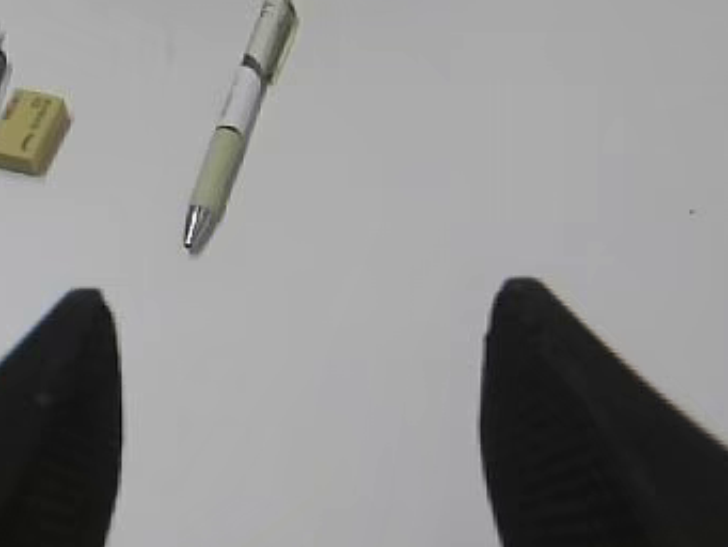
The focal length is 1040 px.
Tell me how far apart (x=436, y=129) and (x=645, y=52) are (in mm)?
104

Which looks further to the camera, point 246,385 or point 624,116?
point 624,116

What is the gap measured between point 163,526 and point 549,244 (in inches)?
6.77

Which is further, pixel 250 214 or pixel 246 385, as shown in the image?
pixel 250 214

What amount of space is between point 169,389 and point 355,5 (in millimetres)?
196

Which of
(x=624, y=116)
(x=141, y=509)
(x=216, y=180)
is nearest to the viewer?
(x=141, y=509)

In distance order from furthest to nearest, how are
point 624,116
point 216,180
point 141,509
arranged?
point 624,116 > point 216,180 > point 141,509

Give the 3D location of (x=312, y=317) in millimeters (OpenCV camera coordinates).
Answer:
(-18, 15, 376)

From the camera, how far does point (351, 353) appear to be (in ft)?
1.215

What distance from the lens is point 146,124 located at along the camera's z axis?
0.414 meters

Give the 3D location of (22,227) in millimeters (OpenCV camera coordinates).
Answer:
(-127, -17, 386)

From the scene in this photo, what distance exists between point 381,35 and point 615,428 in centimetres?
37.6

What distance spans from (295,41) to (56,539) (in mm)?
368

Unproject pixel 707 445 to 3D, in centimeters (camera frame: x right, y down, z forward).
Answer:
(2.8, 1.4, 8.9)

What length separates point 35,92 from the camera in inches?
15.92

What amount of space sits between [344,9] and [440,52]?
0.048 metres

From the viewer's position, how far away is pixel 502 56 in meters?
0.447

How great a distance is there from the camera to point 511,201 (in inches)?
16.10

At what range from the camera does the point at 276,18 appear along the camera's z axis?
1.431ft

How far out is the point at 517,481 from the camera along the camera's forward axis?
4.39 inches

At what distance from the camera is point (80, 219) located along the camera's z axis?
15.36 inches

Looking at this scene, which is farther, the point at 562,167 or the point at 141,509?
the point at 562,167

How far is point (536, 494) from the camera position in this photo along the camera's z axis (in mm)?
105
